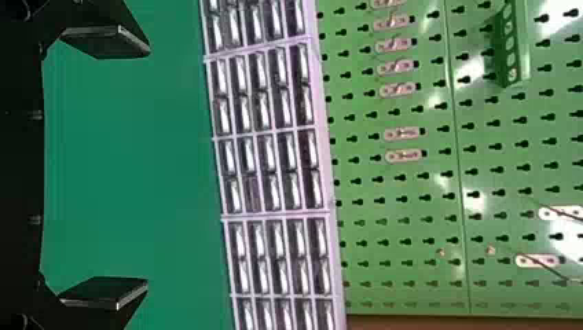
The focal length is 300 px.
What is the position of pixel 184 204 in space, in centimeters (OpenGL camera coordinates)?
(-18.6, -6.3, -51.0)

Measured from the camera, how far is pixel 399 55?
2.165 feet

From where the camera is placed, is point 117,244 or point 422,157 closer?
point 117,244

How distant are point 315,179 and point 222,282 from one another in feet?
0.933

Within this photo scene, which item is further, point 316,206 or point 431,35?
point 431,35

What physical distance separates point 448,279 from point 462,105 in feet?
1.281

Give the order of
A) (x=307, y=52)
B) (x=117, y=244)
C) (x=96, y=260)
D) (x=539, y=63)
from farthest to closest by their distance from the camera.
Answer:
(x=539, y=63) > (x=307, y=52) > (x=117, y=244) > (x=96, y=260)

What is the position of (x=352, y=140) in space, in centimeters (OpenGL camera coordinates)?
(14.2, 6.4, -70.6)

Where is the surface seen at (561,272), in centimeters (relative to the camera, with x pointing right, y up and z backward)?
(55.9, -21.9, -61.2)

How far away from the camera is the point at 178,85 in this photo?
518 millimetres

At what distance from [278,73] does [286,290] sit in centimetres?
42.7

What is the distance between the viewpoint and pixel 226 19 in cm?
57.9

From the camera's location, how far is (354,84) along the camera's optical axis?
27.12 inches

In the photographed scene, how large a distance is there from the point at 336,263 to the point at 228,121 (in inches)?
15.10

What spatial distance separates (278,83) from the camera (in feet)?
1.870

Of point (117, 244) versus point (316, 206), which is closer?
point (117, 244)

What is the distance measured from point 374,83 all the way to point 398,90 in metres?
0.054

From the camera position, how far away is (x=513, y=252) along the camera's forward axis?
2.069 ft

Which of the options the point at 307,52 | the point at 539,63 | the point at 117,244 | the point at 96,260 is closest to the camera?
the point at 96,260

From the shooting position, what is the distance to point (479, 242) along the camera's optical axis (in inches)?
25.43

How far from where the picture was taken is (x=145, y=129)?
43.3 centimetres

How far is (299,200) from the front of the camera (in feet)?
1.893

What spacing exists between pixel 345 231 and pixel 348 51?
42.5 cm
